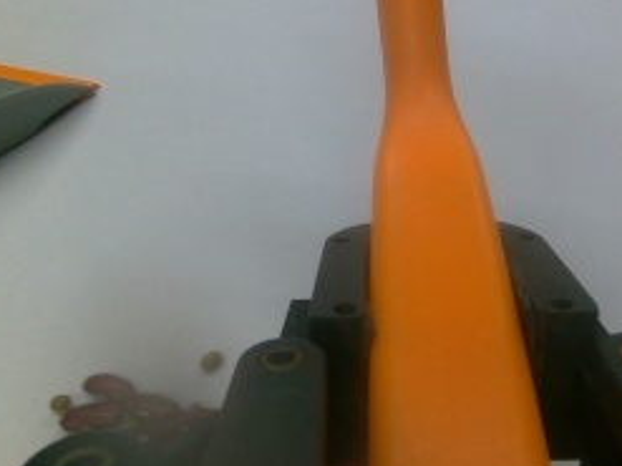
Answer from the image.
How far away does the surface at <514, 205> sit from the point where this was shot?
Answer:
18.5cm
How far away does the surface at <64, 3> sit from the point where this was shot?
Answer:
33.6cm
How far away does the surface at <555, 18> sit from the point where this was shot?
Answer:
27.6cm
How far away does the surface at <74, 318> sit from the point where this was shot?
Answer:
17.3cm
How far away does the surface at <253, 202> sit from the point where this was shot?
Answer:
20.1cm
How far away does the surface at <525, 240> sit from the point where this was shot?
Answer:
9.4cm
